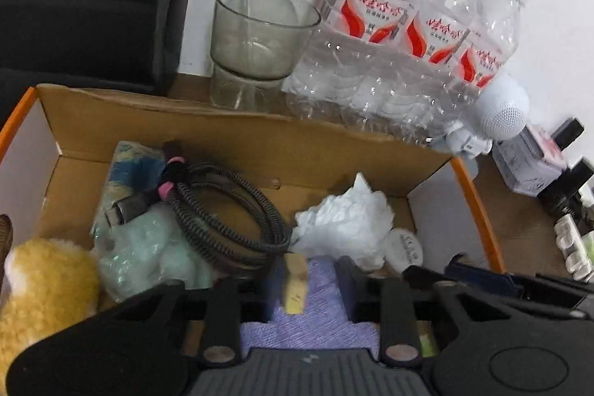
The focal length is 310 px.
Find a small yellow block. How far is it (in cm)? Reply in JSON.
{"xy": [295, 286], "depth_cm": 17.6}
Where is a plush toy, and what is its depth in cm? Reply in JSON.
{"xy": [52, 276], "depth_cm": 10.5}
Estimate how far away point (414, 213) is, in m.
0.276
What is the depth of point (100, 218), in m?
0.142
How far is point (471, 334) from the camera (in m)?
0.061
